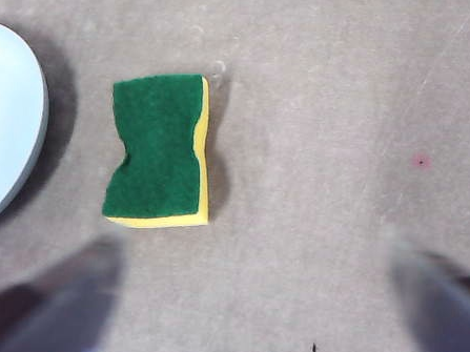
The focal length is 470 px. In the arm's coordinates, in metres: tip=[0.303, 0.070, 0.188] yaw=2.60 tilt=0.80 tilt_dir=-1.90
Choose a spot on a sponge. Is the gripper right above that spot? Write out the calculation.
Sponge: at (159, 150)
Going straight down, the gripper lands at: (313, 301)
Gap right in the picture ≈ -0.093 m
Gap up in the picture ≈ 0.091 m
Picture right, in the arm's axes = (cos(yaw), sin(yaw)) = (cos(2.60), sin(2.60)) = (-0.857, 0.516)
Picture up, in the arm's axes = (-sin(yaw), cos(yaw)) = (-0.516, -0.857)
Move = gap right * picture right + gap up * picture up = -0.093 * (-0.857, 0.516) + 0.091 * (-0.516, -0.857) = (0.033, -0.126) m
Goal = tip + move = (0.303, 0.070) + (0.033, -0.126) = (0.336, -0.056) m
Distance to move = sqrt(0.033^2 + (-0.126)^2) = 0.130 m
Lined up (within 0.02 m)? 0.130 >= 0.02, so no
